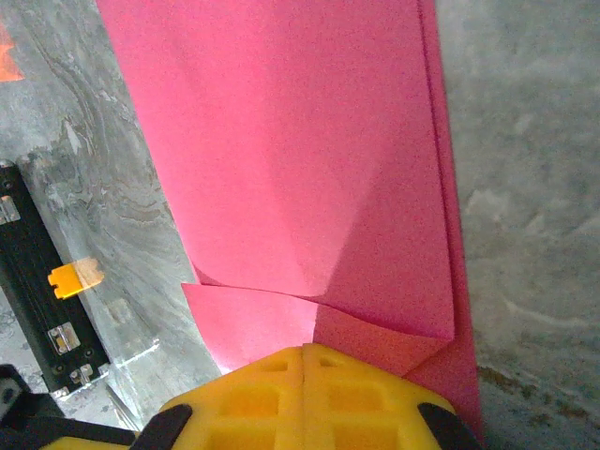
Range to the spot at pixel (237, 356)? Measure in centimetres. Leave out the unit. 12.4
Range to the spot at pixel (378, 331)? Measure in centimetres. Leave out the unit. 7.3
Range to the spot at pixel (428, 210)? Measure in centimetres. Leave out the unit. 5.5
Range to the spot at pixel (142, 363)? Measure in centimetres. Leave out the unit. 28.8
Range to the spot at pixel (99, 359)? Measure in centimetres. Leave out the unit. 45.1
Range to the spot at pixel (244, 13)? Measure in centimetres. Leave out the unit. 6.8
